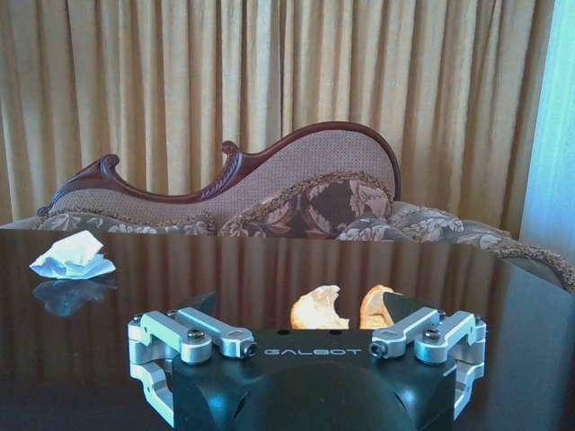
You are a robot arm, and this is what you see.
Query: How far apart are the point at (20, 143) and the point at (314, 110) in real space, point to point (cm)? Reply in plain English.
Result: distance from the point at (20, 143) to the point at (314, 110) is roughly 178.9 centimeters
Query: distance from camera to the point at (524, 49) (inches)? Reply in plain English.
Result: The range from the camera to the point at (524, 49) is 81.0 inches.
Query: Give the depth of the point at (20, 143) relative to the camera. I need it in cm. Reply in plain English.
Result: The point at (20, 143) sits 210.4 centimeters from the camera.
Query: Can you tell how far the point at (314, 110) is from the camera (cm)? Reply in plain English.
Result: The z-distance from the camera to the point at (314, 110) is 215.4 centimeters.
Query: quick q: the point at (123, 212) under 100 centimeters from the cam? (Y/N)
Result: N
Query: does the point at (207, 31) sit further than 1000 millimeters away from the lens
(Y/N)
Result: Y
